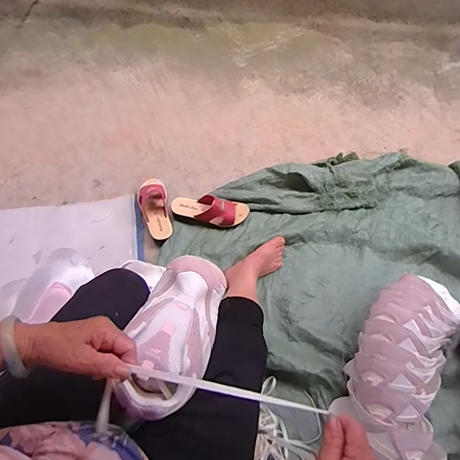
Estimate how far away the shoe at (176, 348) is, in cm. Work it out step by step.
Edges: (192, 256), (145, 419)
Actual size across the view ~ 26.0 cm
Apparent size = sqrt((192 - 145)**2 + (419 - 256)**2) = 170 px
Focal length ~ 370 px
Distance = focal length * actual size / apparent size = 370 * 26.0 / 170 = 56.6 cm
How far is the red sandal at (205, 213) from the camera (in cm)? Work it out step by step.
Edges: (173, 200), (246, 218)
Actual size across the view ~ 22.5 cm
Apparent size = sqrt((246 - 173)**2 + (218 - 200)**2) = 75 px
Distance = focal length * actual size / apparent size = 370 * 22.5 / 75 = 111.0 cm
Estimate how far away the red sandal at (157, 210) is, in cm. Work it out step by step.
Edges: (148, 179), (162, 242)
Actual size across the view ~ 18.9 cm
Apparent size = sqrt((162 - 148)**2 + (242 - 179)**2) = 65 px
Distance = focal length * actual size / apparent size = 370 * 18.9 / 65 = 107.6 cm
